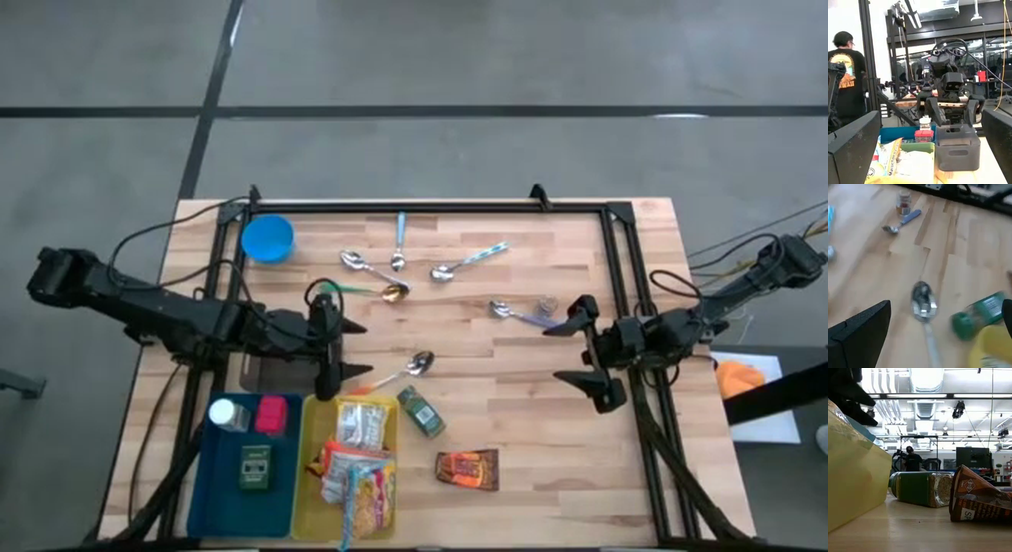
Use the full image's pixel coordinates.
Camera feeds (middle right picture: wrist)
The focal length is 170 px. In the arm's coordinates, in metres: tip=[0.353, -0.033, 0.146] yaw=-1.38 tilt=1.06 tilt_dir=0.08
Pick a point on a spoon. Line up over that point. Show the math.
Spoon: at (924, 302)
Spot straight below the gripper: (918, 365)
Error right in the image ~ 0.004 m
Error up in the image ~ 0.090 m
Image right, in the arm's axes = (cos(yaw), sin(yaw)) = (cos(-1.38), sin(-1.38)) = (0.190, -0.982)
Image up, in the arm's axes = (-sin(yaw), cos(yaw)) = (0.982, 0.190)
Move = error right * image right + error up * image up = 0.004 * (0.190, -0.982) + 0.090 * (0.982, 0.190) = (0.089, 0.013) m
Target = tip + move = (0.353, -0.033) + (0.089, 0.013) = (0.442, -0.020) m
Distance to move = sqrt(0.089**2 + 0.013**2) = 0.090 m
Lined up before moving (within 0.02 m)? 0.090 >= 0.02, so no
